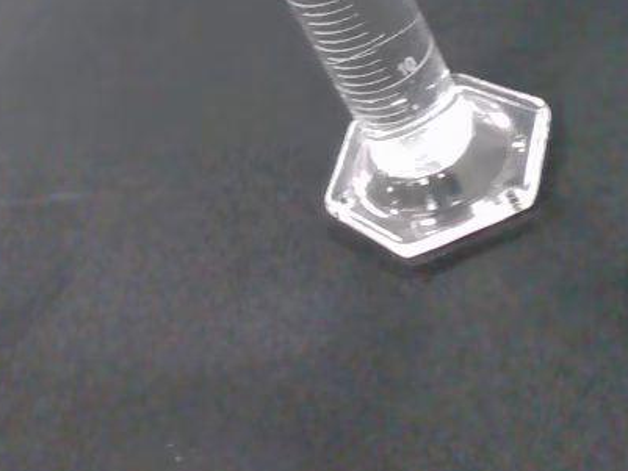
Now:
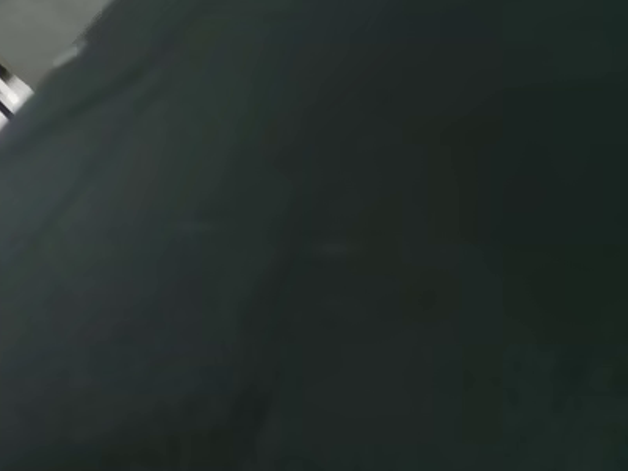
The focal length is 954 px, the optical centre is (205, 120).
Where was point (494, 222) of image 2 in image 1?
[180, 174]
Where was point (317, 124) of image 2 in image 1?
[27, 87]
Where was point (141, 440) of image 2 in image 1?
out of view
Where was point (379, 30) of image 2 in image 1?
[73, 6]
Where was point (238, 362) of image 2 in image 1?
out of view
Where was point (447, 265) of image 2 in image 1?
[149, 205]
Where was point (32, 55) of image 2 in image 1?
out of view
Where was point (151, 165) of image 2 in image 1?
out of view
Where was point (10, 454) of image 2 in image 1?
out of view
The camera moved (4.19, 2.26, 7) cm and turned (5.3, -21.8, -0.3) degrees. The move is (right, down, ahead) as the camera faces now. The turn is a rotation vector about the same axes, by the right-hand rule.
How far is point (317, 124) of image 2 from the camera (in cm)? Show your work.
Match in image 1: (27, 87)
Lens distortion: small
With the camera's turn undone = (27, 87) rotated by (-5.3, 21.8, 0.3) degrees = (395, 176)
Disparity in x = 395 - 317 = 78 px
Pixels from centre = 395 - 205 = 190 px
Depth = (focal length × move right - pixels from centre × move ahead) / disparity = (954 × 4.19 - 190 × 7) / 78 = (3997.26 - 1330) / 78 = 2667.26 / 78 = 34.2 cm
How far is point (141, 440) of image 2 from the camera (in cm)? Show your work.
Match in image 1: out of view, so can't triangulate
Depth ≈ 25.1 cm
